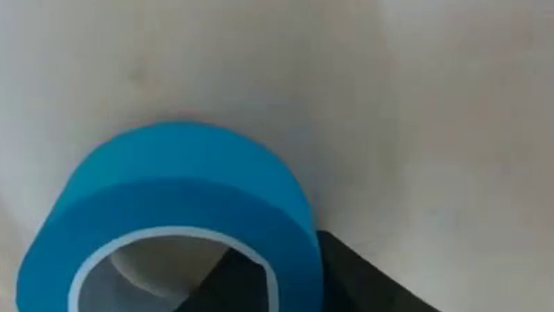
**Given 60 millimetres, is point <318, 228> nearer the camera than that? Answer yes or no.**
No.

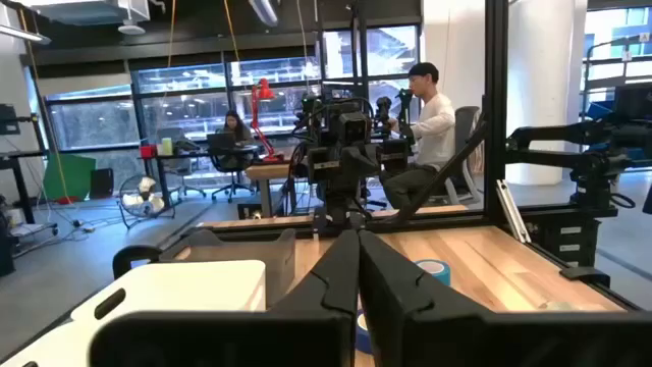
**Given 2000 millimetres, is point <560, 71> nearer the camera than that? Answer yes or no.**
No.

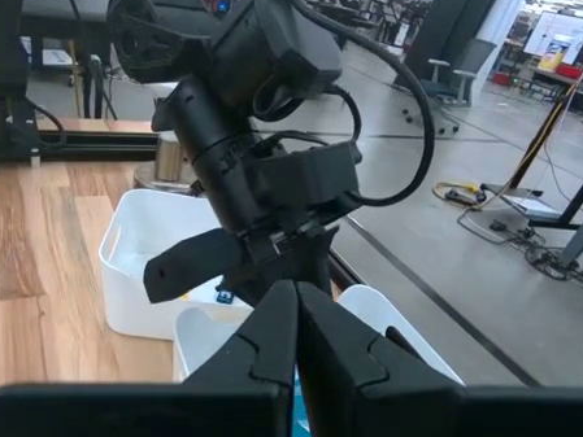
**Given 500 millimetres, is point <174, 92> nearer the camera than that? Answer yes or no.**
Yes.

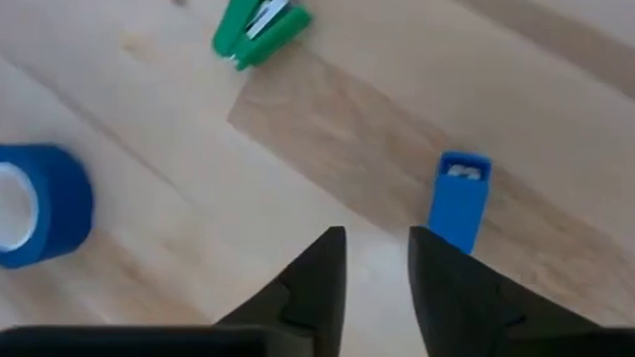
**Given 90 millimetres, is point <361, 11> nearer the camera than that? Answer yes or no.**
No.

